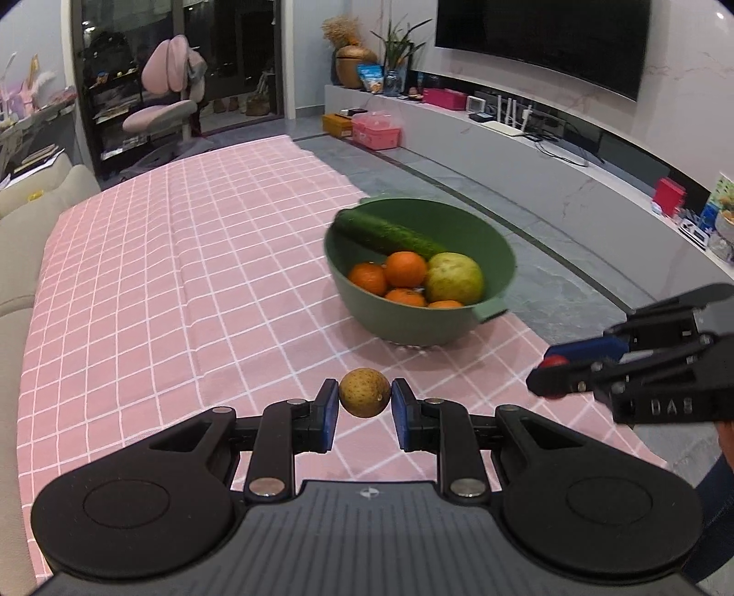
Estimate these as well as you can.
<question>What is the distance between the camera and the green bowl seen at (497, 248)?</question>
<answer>about 36.1 cm</answer>
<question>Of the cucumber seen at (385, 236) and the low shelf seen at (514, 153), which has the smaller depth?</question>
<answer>the cucumber</answer>
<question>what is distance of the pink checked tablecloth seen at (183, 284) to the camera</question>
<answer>about 39.9 cm</answer>
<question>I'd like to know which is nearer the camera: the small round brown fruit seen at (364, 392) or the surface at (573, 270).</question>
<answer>the small round brown fruit seen at (364, 392)</answer>
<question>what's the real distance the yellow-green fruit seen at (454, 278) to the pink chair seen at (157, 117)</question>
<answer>about 196.4 cm</answer>
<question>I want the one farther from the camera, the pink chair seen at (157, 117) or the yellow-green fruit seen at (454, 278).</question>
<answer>the pink chair</answer>
